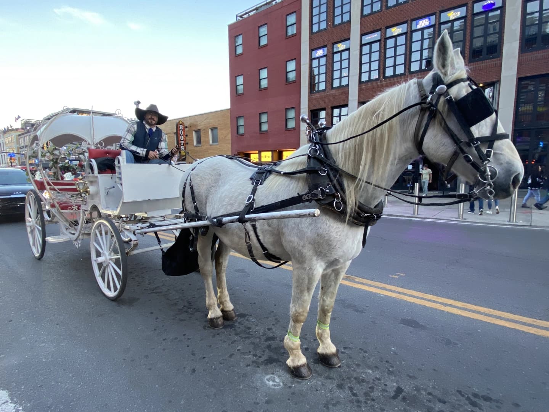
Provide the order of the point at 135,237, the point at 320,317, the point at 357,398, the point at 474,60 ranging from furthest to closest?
the point at 474,60 → the point at 135,237 → the point at 320,317 → the point at 357,398

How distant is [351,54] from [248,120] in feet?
28.7

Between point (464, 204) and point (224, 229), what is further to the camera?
point (464, 204)

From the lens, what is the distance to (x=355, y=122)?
2.22m

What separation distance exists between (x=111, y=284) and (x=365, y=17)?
19636 mm

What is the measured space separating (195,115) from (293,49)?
10.6m

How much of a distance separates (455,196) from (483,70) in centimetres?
1676

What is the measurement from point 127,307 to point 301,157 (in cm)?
280

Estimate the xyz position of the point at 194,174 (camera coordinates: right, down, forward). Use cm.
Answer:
(-92, -36, 347)

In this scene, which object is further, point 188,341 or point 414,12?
point 414,12

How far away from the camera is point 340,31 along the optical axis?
728 inches

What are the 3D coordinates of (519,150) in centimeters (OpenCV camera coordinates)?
(1184, -268, 1465)

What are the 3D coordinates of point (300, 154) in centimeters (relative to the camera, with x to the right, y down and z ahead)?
(22, -43, 254)

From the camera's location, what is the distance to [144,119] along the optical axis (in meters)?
4.72

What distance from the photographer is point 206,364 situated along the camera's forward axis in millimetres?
2588

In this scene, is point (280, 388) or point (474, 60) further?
point (474, 60)

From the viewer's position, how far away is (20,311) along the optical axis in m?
3.49

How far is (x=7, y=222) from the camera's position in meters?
9.38

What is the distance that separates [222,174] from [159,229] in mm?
1039

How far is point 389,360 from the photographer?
2623 mm

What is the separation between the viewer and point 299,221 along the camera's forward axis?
2234 millimetres

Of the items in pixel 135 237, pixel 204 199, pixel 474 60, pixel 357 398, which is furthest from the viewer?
pixel 474 60

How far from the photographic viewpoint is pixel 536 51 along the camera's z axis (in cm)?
1346
